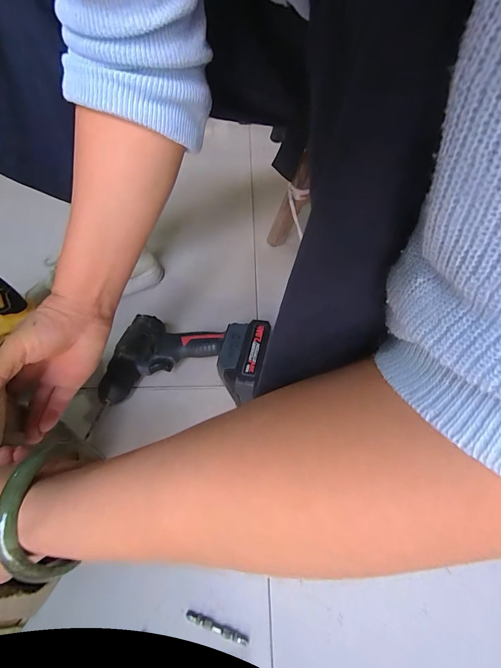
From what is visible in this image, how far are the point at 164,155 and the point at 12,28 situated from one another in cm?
23.1

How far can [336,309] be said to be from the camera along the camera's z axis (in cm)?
15.4

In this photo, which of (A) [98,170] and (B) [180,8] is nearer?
(B) [180,8]

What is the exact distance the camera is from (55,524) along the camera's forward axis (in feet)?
0.48

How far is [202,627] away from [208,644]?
1.3 cm

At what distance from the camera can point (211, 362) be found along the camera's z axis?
485mm

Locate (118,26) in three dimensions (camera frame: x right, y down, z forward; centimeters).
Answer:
(-8.6, -20.0, 20.5)

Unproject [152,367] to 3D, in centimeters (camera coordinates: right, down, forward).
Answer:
(-13.9, 4.8, 44.8)

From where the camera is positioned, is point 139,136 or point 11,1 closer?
point 139,136

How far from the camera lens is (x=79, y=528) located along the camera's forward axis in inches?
5.75

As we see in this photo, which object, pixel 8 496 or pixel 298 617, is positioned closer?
pixel 8 496

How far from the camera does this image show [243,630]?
0.30 meters

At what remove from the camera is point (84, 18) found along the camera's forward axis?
20.5 cm

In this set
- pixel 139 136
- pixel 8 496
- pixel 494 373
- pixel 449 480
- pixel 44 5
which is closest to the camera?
pixel 494 373

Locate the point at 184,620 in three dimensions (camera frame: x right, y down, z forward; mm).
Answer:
(-63, 273, 302)

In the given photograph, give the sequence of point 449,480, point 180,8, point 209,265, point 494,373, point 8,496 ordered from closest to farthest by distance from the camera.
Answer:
point 494,373 < point 449,480 < point 8,496 < point 180,8 < point 209,265

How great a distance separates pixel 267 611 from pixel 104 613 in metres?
0.16

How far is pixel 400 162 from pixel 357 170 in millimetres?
20

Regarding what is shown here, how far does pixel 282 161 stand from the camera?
33.5 cm

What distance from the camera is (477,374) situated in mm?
75

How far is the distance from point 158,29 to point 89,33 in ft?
0.15

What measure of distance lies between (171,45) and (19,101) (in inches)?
10.29

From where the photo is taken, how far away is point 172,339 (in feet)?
1.53
